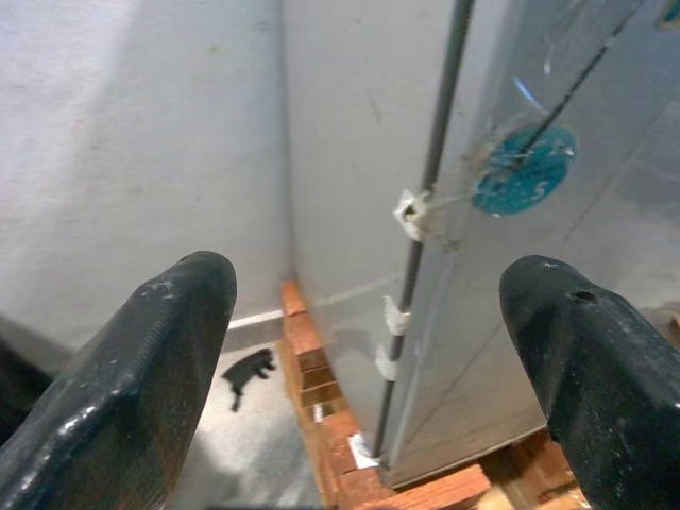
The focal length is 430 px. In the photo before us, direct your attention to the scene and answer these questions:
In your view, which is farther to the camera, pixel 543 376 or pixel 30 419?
pixel 543 376

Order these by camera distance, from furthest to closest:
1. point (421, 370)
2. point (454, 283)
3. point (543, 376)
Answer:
point (421, 370) → point (454, 283) → point (543, 376)

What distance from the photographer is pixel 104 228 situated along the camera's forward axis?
0.71 metres

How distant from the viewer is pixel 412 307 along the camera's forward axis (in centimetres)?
38.5

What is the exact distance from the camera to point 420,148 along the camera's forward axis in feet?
1.01

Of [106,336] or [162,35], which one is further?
[162,35]

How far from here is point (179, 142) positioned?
66.8cm

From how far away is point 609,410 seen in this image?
6.4 cm

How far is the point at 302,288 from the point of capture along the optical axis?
0.84 metres

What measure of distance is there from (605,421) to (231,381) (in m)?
0.94

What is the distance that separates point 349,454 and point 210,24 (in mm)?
640

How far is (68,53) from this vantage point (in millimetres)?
551

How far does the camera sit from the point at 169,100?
62.6 cm

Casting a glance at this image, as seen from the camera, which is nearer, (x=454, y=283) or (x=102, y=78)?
(x=454, y=283)

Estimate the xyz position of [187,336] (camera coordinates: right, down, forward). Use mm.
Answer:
(-26, 14, 72)

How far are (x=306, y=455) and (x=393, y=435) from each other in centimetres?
38.5

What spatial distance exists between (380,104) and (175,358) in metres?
0.32

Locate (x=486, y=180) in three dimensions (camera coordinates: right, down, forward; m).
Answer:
(0.088, -0.046, 0.269)

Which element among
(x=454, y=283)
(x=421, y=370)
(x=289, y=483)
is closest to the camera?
(x=454, y=283)

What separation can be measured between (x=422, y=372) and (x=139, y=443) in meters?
0.37

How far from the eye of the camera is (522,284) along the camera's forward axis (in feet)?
0.31

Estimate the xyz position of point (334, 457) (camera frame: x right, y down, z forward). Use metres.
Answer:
(-0.014, 0.308, 0.655)

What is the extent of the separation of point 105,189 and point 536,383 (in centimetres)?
72.4
